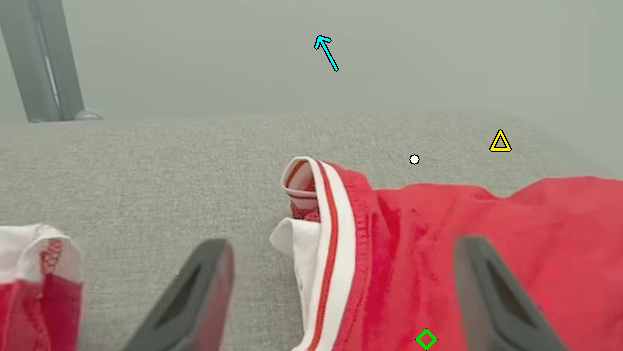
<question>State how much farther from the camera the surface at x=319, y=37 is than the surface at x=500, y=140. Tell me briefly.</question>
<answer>by 29.4 cm</answer>
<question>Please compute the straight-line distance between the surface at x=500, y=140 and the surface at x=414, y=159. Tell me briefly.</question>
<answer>My estimate is 9.3 cm.</answer>
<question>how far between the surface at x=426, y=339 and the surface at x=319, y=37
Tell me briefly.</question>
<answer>58.2 cm</answer>
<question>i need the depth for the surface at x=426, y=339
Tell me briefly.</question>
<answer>It's roughly 20.7 cm from the lens.</answer>
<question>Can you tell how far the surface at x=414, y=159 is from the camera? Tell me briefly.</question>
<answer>The camera is 39.2 cm from the surface at x=414, y=159.</answer>
